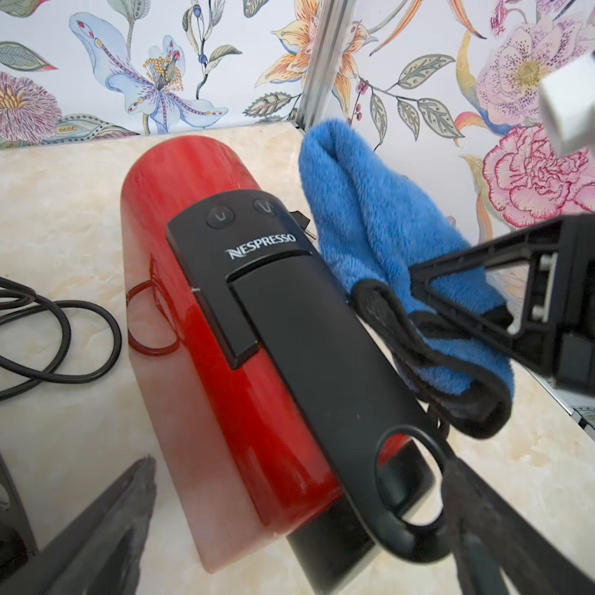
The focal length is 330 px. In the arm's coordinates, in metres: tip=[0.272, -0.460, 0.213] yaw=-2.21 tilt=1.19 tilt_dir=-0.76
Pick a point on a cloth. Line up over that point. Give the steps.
Cloth: at (365, 216)
Where the gripper would land: (289, 489)
Offset right in the image ≈ 0.038 m
Offset up in the image ≈ 0.125 m
Image right, in the arm's axes = (cos(yaw), sin(yaw)) = (cos(-2.21), sin(-2.21)) = (-0.597, -0.803)
Image up, in the arm's axes = (-sin(yaw), cos(yaw)) = (0.803, -0.597)
Move = offset right · image right + offset up · image up = 0.038 · (-0.597, -0.803) + 0.125 · (0.803, -0.597) = (0.078, -0.105) m
Target = tip + move = (0.272, -0.460) + (0.078, -0.105) = (0.350, -0.565) m
Length of the move = √(0.078² + (-0.105)²) = 0.131 m
Lined up already (within 0.02 m)? 0.131 ≥ 0.02, so no
